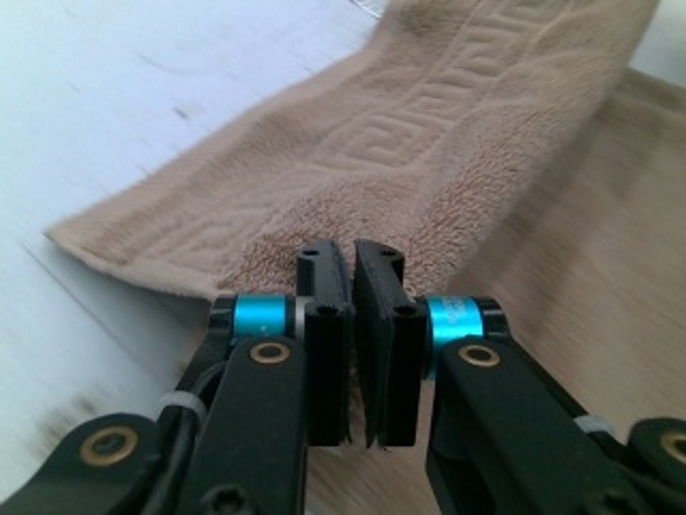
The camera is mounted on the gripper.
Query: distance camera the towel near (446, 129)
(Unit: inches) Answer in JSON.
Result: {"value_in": 9}
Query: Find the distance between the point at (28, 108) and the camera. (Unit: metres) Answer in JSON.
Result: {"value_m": 0.21}
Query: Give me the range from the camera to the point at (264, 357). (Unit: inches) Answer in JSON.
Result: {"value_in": 3}
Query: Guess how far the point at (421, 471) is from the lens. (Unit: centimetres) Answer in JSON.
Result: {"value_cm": 15}
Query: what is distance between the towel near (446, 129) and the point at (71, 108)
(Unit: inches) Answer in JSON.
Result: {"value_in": 7}
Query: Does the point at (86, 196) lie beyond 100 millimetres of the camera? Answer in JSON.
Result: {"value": true}
